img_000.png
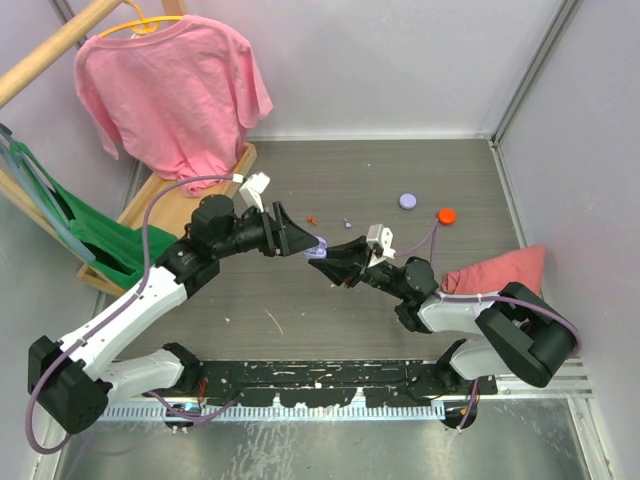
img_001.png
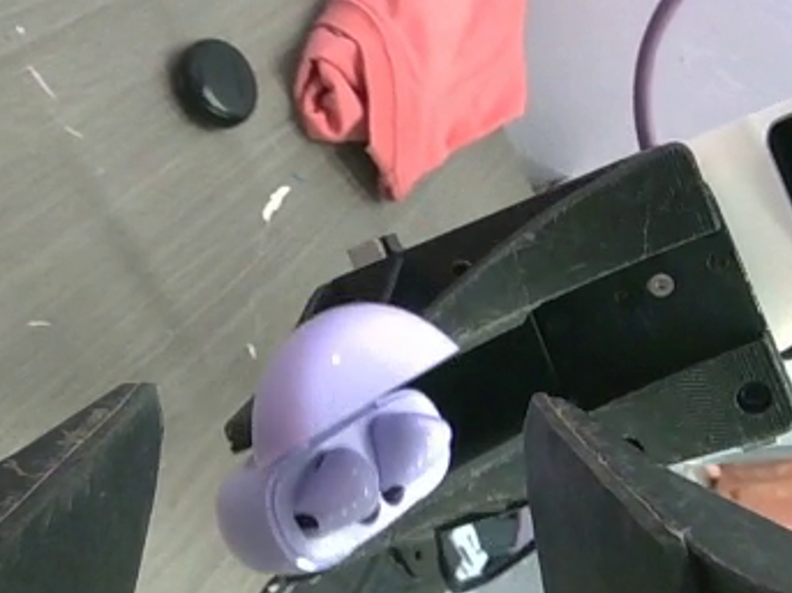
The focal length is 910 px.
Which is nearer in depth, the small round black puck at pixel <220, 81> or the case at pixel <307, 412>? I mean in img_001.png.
the case

